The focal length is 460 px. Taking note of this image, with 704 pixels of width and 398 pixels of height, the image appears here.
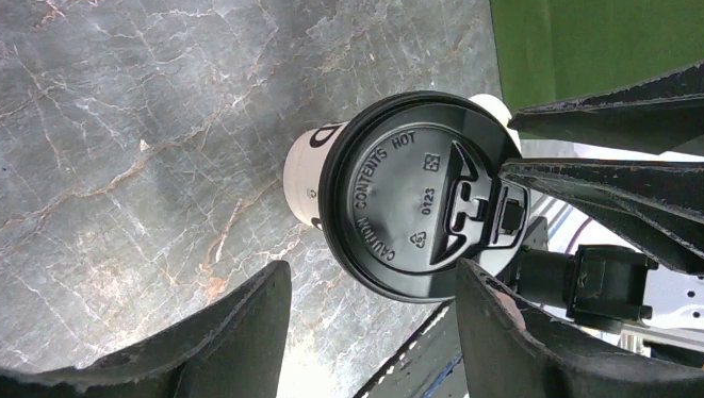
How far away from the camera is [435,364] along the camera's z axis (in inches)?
16.39

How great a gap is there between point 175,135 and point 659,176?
19.2cm

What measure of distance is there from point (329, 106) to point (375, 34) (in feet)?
0.226

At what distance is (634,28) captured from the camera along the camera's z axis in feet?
1.232

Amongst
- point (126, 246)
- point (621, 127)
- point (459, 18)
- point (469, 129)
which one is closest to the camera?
point (621, 127)

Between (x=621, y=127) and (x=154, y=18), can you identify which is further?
(x=154, y=18)

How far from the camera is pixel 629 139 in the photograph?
0.525 feet

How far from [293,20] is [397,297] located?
0.168 meters

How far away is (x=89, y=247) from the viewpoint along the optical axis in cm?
19.2

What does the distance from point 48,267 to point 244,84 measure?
12.1 cm

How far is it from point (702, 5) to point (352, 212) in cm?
35.1

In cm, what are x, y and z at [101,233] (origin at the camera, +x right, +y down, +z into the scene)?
(-10.3, 1.4, 19.5)

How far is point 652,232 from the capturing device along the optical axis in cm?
15.9

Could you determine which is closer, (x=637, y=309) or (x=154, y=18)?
(x=154, y=18)

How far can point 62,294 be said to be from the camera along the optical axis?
0.185 metres

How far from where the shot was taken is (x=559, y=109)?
0.156 metres

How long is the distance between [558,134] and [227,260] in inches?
6.65

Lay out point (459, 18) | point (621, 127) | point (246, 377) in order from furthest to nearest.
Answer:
point (459, 18) > point (621, 127) > point (246, 377)

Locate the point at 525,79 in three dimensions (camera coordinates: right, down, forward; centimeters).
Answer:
(17.5, -12.0, 45.7)

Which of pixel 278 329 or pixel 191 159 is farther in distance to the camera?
pixel 191 159

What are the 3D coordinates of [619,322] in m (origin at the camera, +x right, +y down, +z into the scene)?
(0.263, 0.122, 0.433)

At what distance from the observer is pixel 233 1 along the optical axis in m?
0.233

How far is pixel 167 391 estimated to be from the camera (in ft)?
0.205
